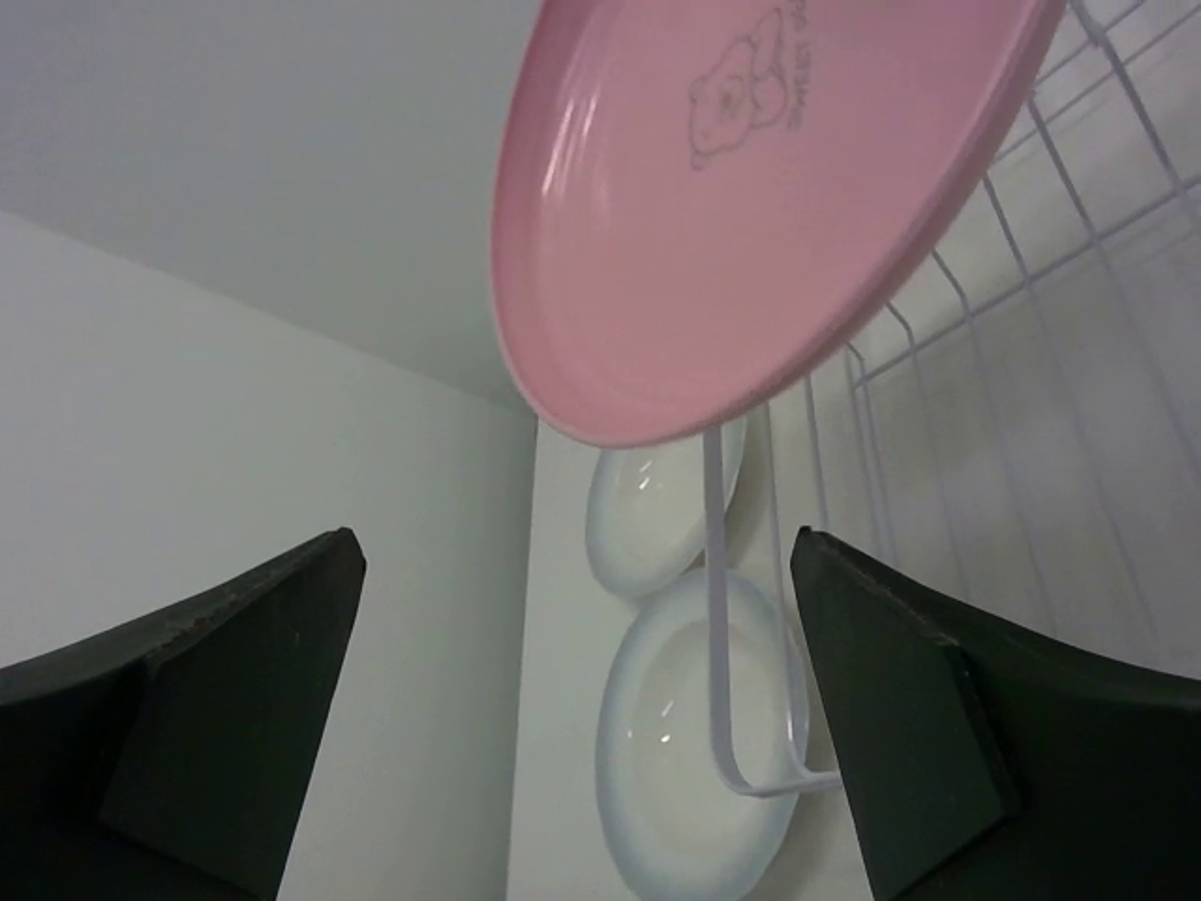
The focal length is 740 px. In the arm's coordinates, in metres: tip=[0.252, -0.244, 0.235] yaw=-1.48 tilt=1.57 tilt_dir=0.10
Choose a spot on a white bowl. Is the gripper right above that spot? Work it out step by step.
White bowl: at (644, 526)
Going straight down, the gripper lands at: (1125, 749)
Error right in the image ≈ -0.252 m
Error up in the image ≈ 0.231 m
Image right, in the arm's axes = (cos(yaw), sin(yaw)) = (cos(-1.48), sin(-1.48)) = (0.091, -0.996)
Image up, in the arm's axes = (-sin(yaw), cos(yaw)) = (0.996, 0.091)
Move = error right * image right + error up * image up = -0.252 * (0.091, -0.996) + 0.231 * (0.996, 0.091) = (0.207, 0.272) m
New position = tip + move = (0.252, -0.244) + (0.207, 0.272) = (0.459, 0.028) m
Distance to move = sqrt(0.207^2 + 0.272^2) = 0.342 m
Lined up (within 0.02 m)? 0.342 >= 0.02, so no
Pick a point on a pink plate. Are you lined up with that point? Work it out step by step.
Pink plate: at (727, 179)
Going straight down, the gripper lands at: (1125, 749)
Error right in the image ≈ 0.044 m (measured in the arm's xy plane; from this camera angle, the point appears left of the landing spot)
Error up in the image ≈ 0.092 m
Image right, in the arm's axes = (cos(yaw), sin(yaw)) = (cos(-1.48), sin(-1.48)) = (0.091, -0.996)
Image up, in the arm's axes = (-sin(yaw), cos(yaw)) = (0.996, 0.091)
Move = error right * image right + error up * image up = 0.044 * (0.091, -0.996) + 0.092 * (0.996, 0.091) = (0.096, -0.035) m
New position = tip + move = (0.252, -0.244) + (0.096, -0.035) = (0.348, -0.279) m
Distance to move = sqrt(0.096^2 + (-0.035)^2) = 0.102 m
Lined up (within 0.02 m)? 0.102 >= 0.02, so no
